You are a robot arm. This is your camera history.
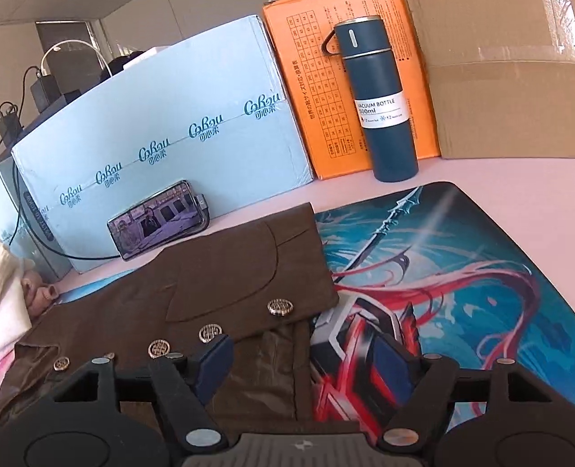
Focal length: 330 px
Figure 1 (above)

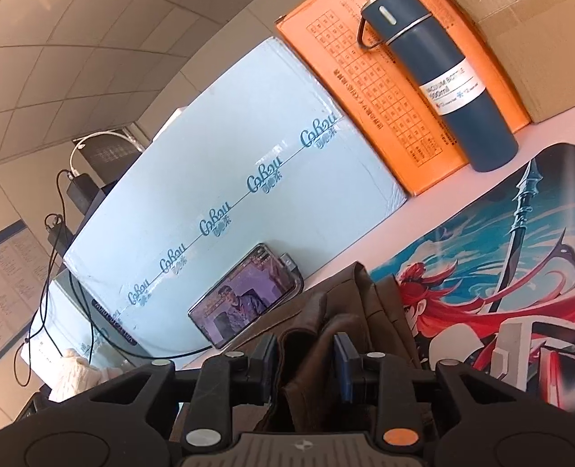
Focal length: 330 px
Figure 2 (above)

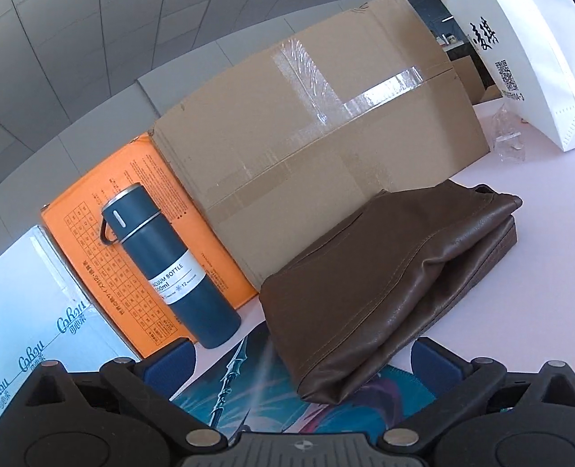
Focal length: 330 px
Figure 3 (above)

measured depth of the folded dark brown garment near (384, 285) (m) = 0.22
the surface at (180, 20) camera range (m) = 2.89
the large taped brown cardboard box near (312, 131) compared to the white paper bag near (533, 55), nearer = white paper bag
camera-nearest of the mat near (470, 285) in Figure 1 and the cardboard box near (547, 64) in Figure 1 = mat
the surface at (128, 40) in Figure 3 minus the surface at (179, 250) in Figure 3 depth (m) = 2.24
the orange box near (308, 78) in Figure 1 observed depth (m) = 0.45
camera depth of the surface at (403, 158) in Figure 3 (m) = 0.43
